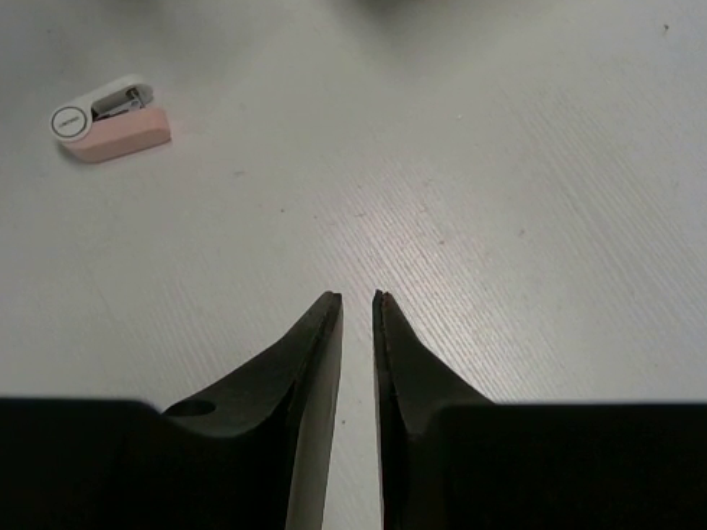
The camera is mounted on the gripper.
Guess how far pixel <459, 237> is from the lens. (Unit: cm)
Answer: 36.3 centimeters
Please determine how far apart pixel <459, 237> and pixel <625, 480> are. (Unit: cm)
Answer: 33.7 centimeters
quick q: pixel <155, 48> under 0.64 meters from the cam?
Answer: yes
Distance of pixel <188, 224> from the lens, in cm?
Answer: 36.3 centimeters
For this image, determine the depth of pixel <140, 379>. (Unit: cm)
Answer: 34.0 centimeters
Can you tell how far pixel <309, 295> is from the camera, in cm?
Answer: 35.3 centimeters
